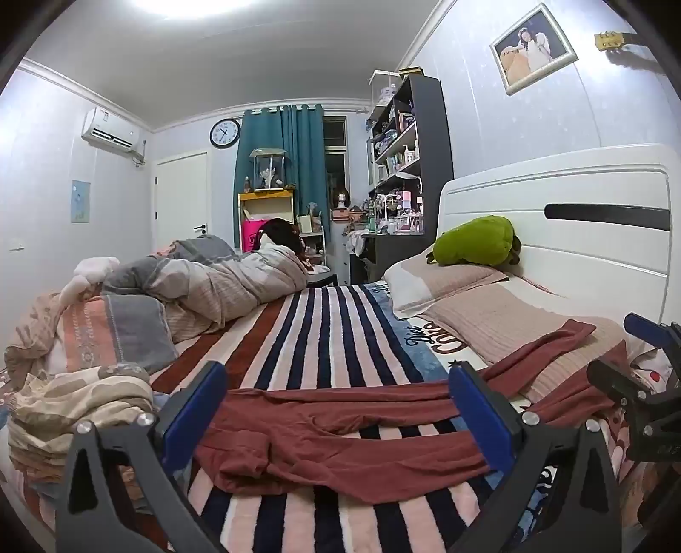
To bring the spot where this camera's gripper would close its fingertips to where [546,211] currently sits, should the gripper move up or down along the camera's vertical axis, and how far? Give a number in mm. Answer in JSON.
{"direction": "up", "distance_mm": 311}

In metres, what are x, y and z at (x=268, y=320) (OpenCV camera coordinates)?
(-0.264, 0.131, 0.966)

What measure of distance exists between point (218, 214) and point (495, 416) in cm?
339.6

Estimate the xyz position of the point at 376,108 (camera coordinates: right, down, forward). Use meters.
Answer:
(0.371, -1.718, 2.078)

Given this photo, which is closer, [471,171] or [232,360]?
[232,360]

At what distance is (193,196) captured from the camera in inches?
112.42

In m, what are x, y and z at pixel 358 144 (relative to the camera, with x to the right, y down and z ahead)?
(0.263, -1.808, 2.979)

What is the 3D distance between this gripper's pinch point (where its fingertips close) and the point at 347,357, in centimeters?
55.1

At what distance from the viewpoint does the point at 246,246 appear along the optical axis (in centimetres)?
276.8

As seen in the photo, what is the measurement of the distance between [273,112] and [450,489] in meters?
3.596

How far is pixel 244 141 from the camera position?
8.885 feet

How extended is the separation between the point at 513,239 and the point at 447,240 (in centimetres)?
28.9

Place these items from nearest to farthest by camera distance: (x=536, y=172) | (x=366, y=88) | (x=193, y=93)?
(x=536, y=172)
(x=193, y=93)
(x=366, y=88)

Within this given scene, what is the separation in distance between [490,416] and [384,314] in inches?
35.93

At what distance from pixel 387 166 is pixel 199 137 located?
2456 mm

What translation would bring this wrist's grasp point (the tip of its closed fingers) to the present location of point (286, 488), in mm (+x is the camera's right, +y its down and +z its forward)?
(-67, 226, 128)

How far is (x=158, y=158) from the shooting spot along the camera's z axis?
2643 millimetres

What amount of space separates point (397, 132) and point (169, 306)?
81.51 inches

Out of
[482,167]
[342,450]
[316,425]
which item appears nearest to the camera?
[342,450]

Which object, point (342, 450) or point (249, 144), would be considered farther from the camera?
point (249, 144)

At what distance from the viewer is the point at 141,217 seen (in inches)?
102.73

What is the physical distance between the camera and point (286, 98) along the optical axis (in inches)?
103.98

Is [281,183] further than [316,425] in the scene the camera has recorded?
Yes

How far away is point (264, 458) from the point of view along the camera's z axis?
285mm

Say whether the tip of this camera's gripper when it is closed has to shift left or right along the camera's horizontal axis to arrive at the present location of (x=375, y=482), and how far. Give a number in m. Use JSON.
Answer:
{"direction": "right", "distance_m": 0.047}

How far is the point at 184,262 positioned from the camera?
2.496 ft

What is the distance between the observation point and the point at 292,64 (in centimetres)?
193.7
